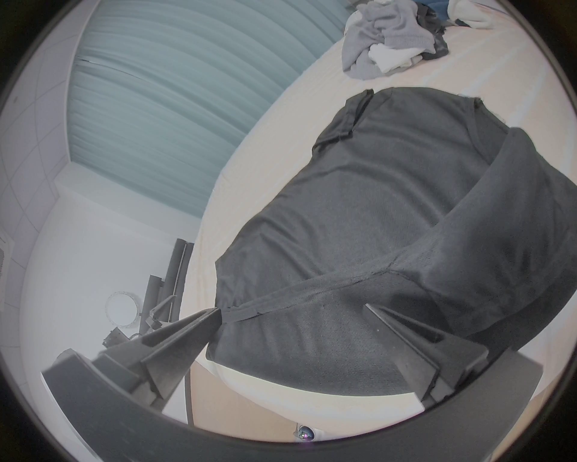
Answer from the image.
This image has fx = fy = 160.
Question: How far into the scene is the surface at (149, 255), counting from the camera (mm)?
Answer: I'd estimate 1728 millimeters.

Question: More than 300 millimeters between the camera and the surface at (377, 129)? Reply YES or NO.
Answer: NO

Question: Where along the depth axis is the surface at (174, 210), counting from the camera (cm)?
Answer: The camera is 212.1 centimeters from the surface at (174, 210).

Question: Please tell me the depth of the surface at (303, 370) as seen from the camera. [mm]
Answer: I'd say 139 millimeters.

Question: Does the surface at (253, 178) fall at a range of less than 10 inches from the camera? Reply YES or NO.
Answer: NO

